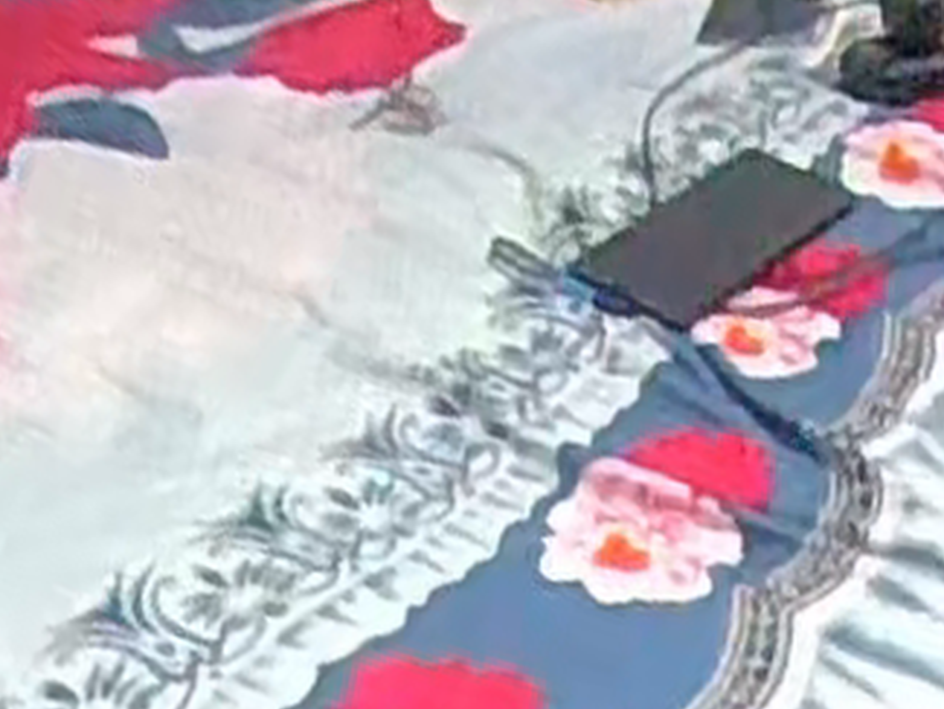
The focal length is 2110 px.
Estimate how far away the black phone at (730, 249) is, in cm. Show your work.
Opposite edges: (611, 306), (813, 170)
Physical span across the line of sight ≈ 12.7 cm
Span in pixels = √((813 - 611)² + (306 - 170)²) = 244 px
Depth = focal length × physical span / span in pixels = 2110 × 12.7 / 244 = 109.8 cm
